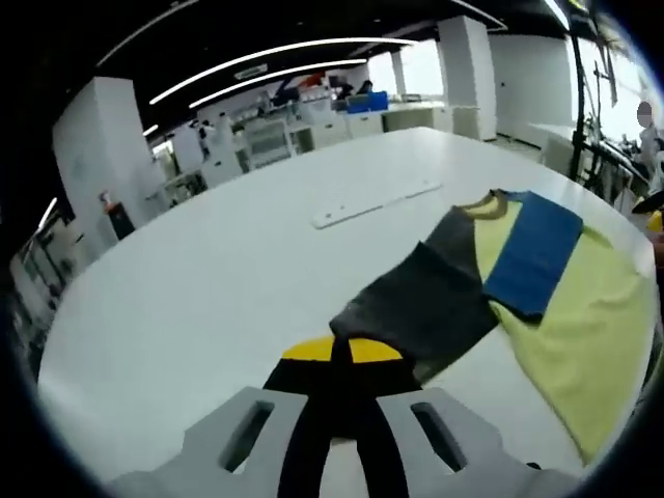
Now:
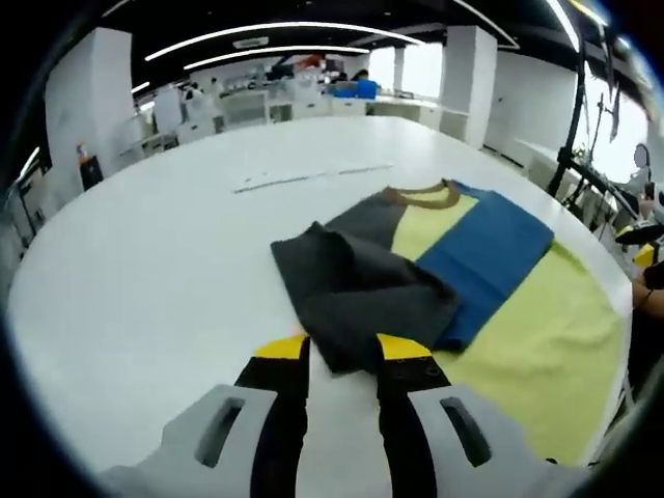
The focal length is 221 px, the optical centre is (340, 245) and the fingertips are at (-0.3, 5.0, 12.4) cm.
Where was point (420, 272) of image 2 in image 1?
[500, 273]
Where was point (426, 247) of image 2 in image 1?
[498, 253]
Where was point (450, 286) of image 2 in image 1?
[521, 279]
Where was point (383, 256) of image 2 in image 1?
[473, 266]
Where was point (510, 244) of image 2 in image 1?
[553, 236]
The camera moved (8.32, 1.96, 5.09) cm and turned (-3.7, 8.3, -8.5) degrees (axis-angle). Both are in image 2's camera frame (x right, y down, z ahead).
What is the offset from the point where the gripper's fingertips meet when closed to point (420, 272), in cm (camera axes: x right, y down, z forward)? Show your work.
Same point in image 1: (500, 273)
Lens distortion: too large to triangulate
Depth by eye ≈ 17.4 cm
Right of the camera ≈ 6.6 cm
Down from the camera ≈ 2.2 cm
From the fingertips = (right, down, depth) - fingertips = (6.6, 2.2, 17.4) - (-0.3, 5.0, 12.4) = (6.9, -2.8, 5.0) cm
Would the fingertips close on that exact spot? no
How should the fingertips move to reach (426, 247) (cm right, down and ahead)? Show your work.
Same point in image 1: (498, 253)
Lens distortion: too large to triangulate
Depth by eye ≈ 21.9 cm
Right of the camera ≈ 9.0 cm
Down from the camera ≈ 0.2 cm
From the fingertips = (right, down, depth) - fingertips = (9.0, 0.2, 21.9) - (-0.3, 5.0, 12.4) = (9.3, -4.8, 9.5) cm
Would the fingertips close on that exact spot? no
